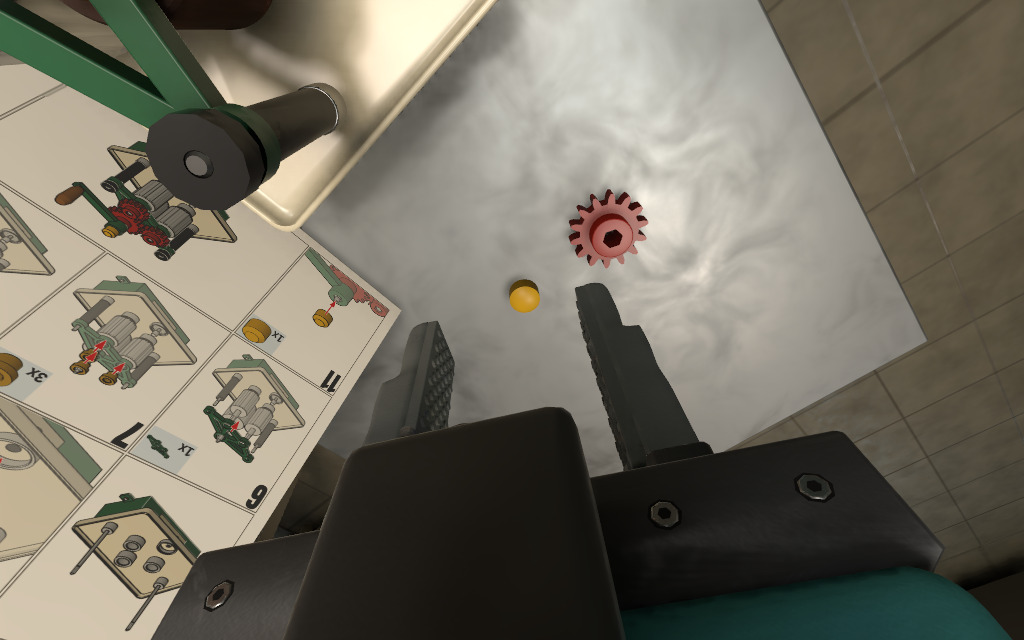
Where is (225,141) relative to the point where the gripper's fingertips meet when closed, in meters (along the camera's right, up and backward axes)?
(-0.087, 0.057, 0.023)

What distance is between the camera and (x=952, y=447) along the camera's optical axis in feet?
5.70

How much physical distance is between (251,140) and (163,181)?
0.03 meters

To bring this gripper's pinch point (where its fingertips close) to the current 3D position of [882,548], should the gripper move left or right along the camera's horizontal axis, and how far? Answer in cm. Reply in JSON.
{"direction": "right", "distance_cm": 4.5}

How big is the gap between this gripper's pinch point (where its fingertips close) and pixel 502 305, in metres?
0.24

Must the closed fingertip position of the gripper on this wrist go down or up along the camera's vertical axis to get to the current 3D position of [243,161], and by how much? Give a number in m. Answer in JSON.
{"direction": "up", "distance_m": 0.052}

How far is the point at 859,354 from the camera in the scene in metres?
0.45

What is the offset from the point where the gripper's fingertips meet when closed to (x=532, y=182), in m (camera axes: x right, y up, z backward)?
(0.016, 0.107, -0.183)

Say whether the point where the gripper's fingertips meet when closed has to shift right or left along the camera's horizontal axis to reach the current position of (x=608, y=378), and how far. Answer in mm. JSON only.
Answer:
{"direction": "right", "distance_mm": 24}

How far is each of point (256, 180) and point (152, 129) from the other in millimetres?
29

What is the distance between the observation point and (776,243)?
0.38 meters

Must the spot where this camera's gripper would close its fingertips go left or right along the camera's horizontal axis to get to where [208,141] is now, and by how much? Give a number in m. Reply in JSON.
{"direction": "left", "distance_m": 0.092}

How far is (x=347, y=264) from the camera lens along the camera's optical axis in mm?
373

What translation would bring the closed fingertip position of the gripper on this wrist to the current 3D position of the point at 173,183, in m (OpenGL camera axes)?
(-0.108, 0.046, 0.017)

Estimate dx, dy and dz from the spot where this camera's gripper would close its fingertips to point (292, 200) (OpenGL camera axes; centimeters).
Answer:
(-13.3, 7.5, -11.3)

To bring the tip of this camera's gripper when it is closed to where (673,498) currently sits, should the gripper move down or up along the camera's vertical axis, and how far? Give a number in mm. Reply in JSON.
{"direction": "down", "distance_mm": 24}

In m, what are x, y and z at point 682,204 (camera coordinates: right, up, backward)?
(0.135, 0.092, -0.356)

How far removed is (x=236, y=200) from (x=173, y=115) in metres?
0.03

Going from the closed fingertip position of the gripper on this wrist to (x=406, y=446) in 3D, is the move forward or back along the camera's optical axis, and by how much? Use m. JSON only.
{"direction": "back", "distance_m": 0.101}

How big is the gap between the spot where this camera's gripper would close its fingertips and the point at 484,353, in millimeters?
272
